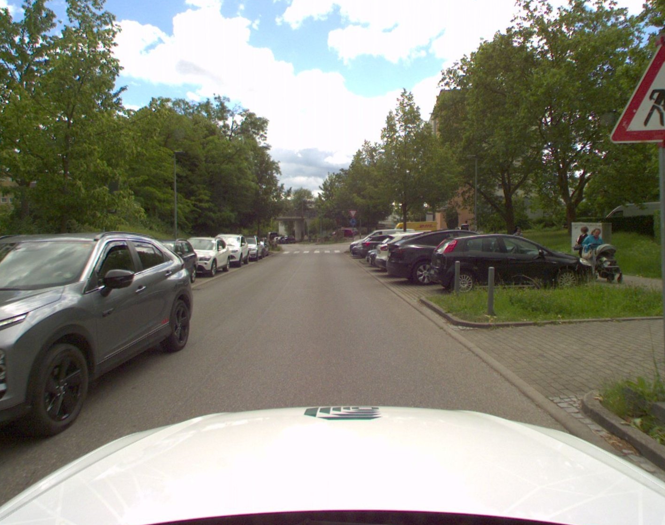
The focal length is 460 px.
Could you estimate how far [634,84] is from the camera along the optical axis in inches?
133

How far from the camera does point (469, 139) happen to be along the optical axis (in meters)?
36.1

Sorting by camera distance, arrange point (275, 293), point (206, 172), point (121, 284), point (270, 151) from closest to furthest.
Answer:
point (121, 284) → point (275, 293) → point (206, 172) → point (270, 151)

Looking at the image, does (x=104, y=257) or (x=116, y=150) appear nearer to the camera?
(x=104, y=257)

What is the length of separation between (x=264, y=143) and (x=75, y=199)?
40825mm

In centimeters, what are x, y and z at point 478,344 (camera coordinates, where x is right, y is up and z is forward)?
(197, -108, 625)

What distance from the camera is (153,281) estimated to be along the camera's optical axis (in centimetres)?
567

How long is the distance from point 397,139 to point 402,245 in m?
11.3

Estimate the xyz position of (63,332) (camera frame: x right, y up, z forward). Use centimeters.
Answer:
(-219, -55, 377)

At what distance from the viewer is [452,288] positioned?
10.7 metres

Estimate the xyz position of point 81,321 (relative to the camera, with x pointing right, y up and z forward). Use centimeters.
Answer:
(-215, -49, 395)

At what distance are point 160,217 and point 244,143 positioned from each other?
28.6 ft

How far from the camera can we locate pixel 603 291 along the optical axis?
8.92m

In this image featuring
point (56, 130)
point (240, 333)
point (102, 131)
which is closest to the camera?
point (240, 333)

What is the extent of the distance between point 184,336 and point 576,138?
1456 inches

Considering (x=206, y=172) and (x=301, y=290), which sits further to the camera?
(x=206, y=172)

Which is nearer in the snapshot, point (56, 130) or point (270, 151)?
point (56, 130)

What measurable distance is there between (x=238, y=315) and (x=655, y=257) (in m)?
13.6

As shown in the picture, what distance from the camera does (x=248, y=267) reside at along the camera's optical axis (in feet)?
80.1

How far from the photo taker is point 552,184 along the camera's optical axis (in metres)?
39.9

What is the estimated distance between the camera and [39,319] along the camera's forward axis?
3576 mm

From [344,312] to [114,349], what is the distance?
5172 millimetres

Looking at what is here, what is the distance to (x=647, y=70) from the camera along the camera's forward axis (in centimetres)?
334
